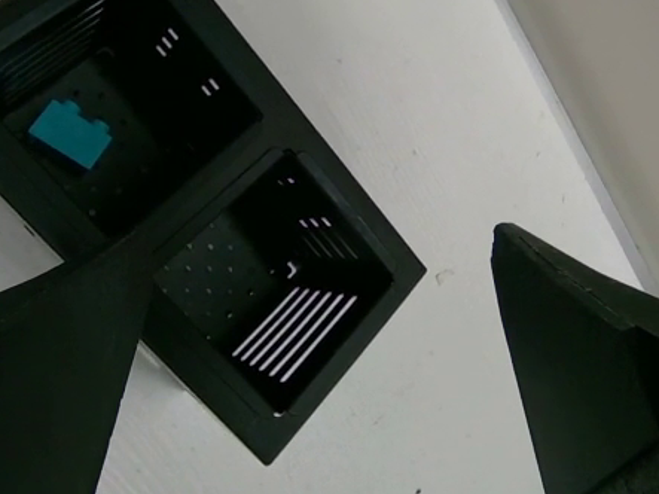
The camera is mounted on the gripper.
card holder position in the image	Card holder not found
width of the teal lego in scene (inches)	0.8
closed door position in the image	Not visible
